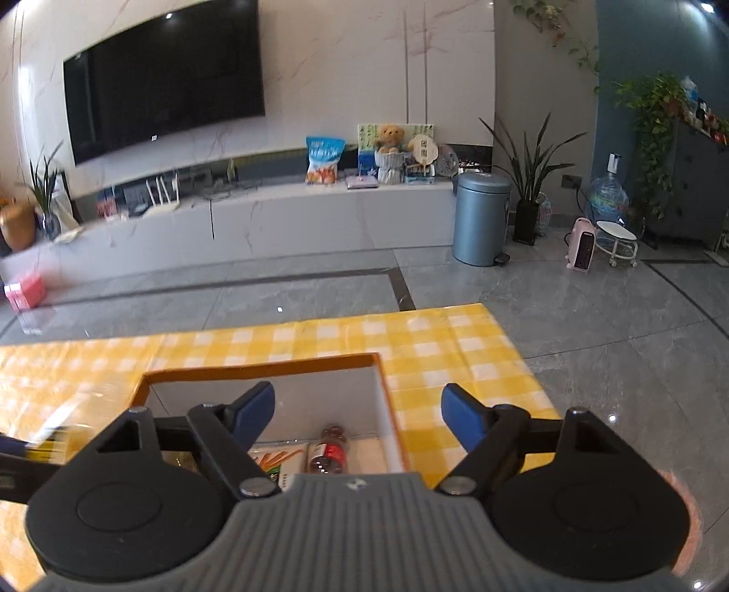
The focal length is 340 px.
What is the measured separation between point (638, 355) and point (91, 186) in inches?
110.78

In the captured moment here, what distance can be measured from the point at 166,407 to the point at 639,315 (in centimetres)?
158.8

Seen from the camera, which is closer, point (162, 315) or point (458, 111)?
point (162, 315)

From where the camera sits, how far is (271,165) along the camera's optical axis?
5.270 feet

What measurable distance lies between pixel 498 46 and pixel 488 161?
2.234 ft

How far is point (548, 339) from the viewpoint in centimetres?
102.1

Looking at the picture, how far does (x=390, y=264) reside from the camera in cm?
148.9

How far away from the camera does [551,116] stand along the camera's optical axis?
1513 mm

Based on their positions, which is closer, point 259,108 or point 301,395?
point 301,395

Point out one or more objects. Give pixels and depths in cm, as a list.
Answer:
- red label (331,451): 27.5 cm
- tabletop (456,346): 42.3 cm

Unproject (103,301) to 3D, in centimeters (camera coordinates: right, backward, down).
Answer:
(-127.5, -136.2, -2.6)

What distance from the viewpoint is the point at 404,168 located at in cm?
155.7

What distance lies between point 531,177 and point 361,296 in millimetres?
1093

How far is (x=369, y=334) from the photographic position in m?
0.450

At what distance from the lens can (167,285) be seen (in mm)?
1445

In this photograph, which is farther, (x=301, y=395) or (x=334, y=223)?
(x=334, y=223)

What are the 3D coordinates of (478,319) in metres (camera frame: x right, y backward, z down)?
(0.169, -0.471, 0.018)

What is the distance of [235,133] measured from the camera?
4.871ft
